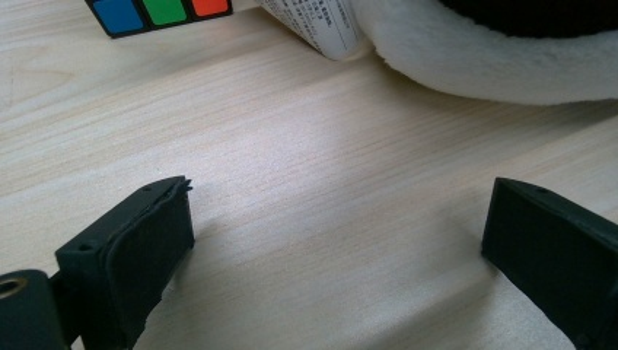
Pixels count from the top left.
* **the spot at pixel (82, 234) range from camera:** 60 mm
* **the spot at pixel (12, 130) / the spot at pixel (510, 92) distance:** 170 mm
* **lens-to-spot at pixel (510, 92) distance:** 83 mm
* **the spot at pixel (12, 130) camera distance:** 119 mm
